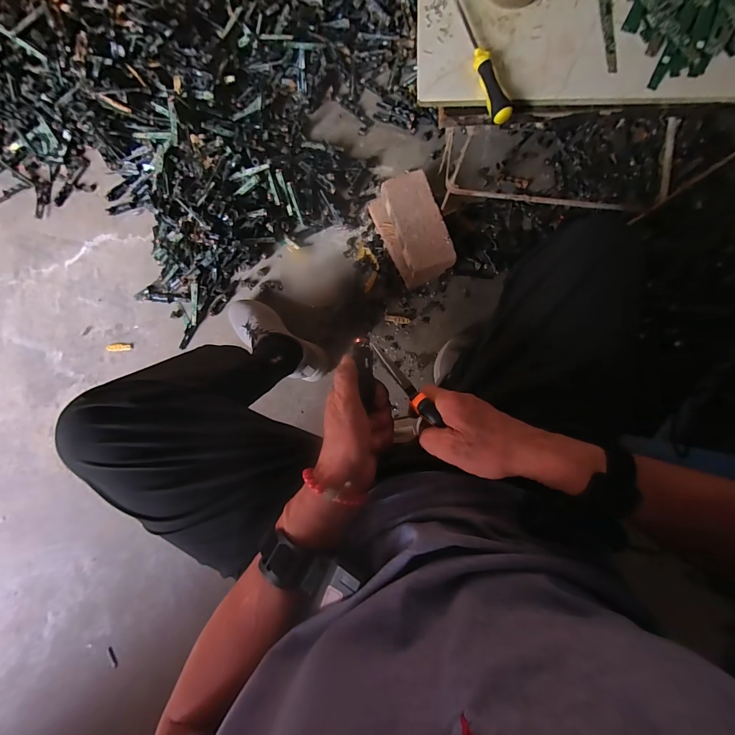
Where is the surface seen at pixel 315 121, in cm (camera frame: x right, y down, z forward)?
(-12.9, -60.4, 83.4)

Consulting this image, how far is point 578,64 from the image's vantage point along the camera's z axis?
386mm

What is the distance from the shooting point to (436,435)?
298 mm

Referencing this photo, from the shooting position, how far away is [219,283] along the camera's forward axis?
2.636ft

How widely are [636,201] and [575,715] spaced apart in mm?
945

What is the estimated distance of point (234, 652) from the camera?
0.26 meters

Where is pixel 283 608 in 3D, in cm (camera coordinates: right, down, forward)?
(-6.5, 18.8, 26.6)

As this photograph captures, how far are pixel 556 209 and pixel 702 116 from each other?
34.4cm

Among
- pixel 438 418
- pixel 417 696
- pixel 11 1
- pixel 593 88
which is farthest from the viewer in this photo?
pixel 11 1

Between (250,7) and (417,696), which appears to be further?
(250,7)

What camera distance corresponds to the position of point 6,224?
82.1cm

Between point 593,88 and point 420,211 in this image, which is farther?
point 420,211

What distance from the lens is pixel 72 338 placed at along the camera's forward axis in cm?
80.3

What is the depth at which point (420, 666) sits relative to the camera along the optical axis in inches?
8.02

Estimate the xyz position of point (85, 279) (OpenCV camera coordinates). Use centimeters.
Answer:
(-67.3, -21.1, 81.2)

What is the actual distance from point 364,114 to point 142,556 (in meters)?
1.15

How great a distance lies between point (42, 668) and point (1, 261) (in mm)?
920

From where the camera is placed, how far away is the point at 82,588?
0.74 m

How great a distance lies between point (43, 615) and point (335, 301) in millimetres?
938

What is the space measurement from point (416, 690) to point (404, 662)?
1.6 centimetres

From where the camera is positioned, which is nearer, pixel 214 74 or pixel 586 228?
pixel 586 228

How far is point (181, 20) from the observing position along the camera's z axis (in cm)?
71.4

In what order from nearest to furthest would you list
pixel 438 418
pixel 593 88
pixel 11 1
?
pixel 438 418, pixel 593 88, pixel 11 1
